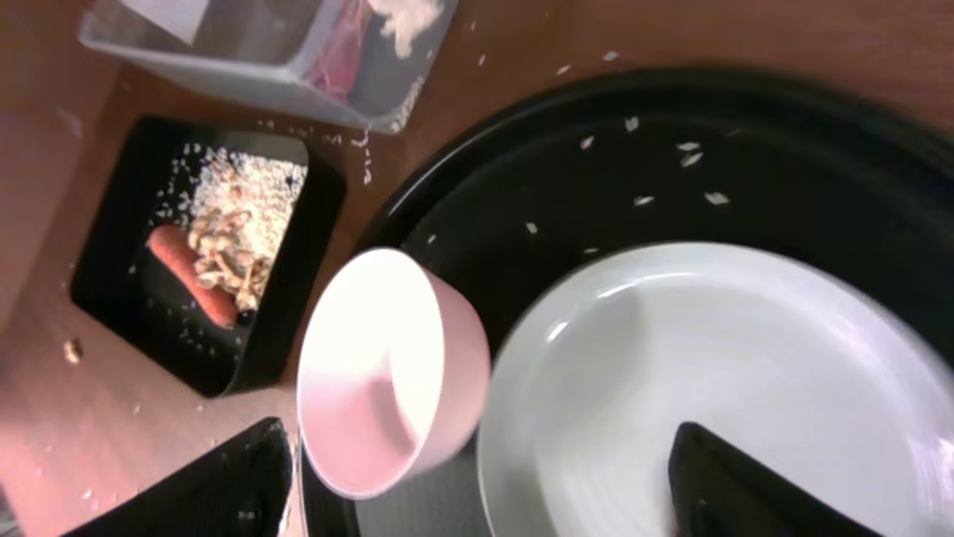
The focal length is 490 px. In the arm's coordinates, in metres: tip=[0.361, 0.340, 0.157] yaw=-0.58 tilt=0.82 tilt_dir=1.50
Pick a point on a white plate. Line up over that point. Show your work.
White plate: pixel (710, 334)
Spot straight below the gripper: (626, 420)
Offset right in the picture ≈ 0.040 m
Offset up in the picture ≈ 0.037 m
Picture right, in the arm's axes = (cos(yaw), sin(yaw)) = (cos(-0.58), sin(-0.58)) = (0.836, -0.548)
Picture up, in the arm's axes = (-sin(yaw), cos(yaw)) = (0.548, 0.836)
Move = offset right * picture right + offset up * picture up = 0.040 * (0.836, -0.548) + 0.037 * (0.548, 0.836) = (0.054, 0.009) m
Goal = tip + move = (0.361, 0.340) + (0.054, 0.009) = (0.415, 0.349) m
Distance to move = sqrt(0.054^2 + 0.009^2) = 0.055 m
Lined up to begin with (within 0.02 m)? 0.055 >= 0.02, so no
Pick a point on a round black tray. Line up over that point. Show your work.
Round black tray: pixel (816, 184)
Spot straight below the gripper: (626, 420)
Offset right in the picture ≈ 0.089 m
Offset up in the picture ≈ 0.100 m
Picture right, in the arm's axes = (cos(yaw), sin(yaw)) = (cos(-0.58), sin(-0.58)) = (0.836, -0.548)
Picture up, in the arm's axes = (-sin(yaw), cos(yaw)) = (0.548, 0.836)
Move = offset right * picture right + offset up * picture up = 0.089 * (0.836, -0.548) + 0.100 * (0.548, 0.836) = (0.129, 0.035) m
Goal = tip + move = (0.361, 0.340) + (0.129, 0.035) = (0.490, 0.375) m
Distance to move = sqrt(0.129^2 + 0.035^2) = 0.134 m
Lined up to begin with (within 0.02 m)? 0.134 >= 0.02, so no
